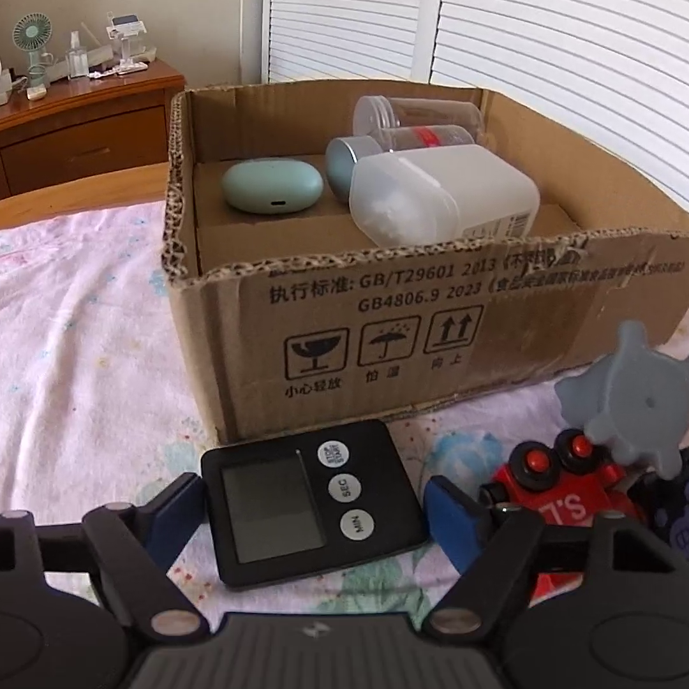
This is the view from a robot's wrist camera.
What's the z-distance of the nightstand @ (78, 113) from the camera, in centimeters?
roughly 78.9 centimeters
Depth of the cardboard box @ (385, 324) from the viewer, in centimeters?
roughly 14.6 centimeters
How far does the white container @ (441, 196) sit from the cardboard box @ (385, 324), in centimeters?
roughly 8.9 centimeters
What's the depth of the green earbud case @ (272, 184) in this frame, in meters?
roughly 0.251 meters
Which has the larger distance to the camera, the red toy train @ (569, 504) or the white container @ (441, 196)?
the white container
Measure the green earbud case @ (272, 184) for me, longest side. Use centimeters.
roughly 5.9 centimeters
